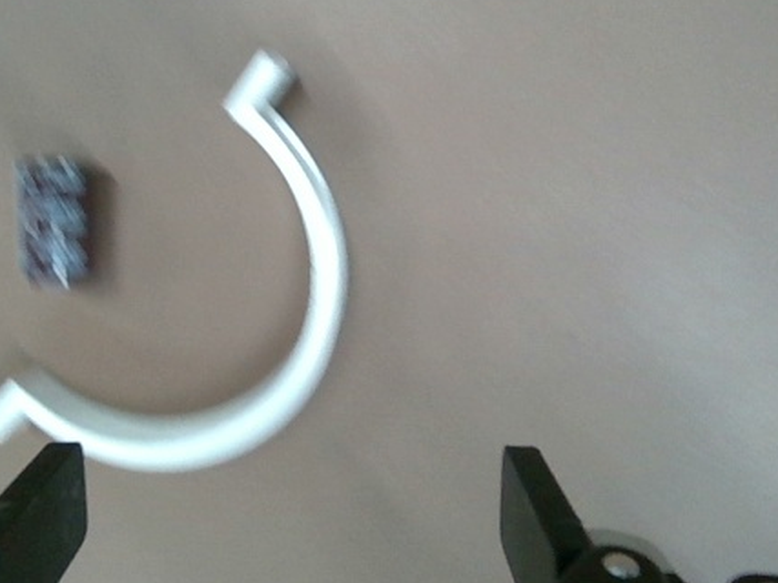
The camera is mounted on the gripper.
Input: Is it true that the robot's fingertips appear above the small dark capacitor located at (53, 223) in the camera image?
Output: No.
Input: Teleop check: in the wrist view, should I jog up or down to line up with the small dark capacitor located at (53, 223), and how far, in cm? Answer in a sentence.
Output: I'd say 5.0 cm up.
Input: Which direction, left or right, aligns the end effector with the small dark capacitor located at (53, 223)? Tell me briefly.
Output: Easy: left.
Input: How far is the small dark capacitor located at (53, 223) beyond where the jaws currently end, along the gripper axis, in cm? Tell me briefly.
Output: 11.3 cm ahead.
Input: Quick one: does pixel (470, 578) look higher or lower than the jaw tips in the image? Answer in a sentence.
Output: Pixel (470, 578) is lower in the image.
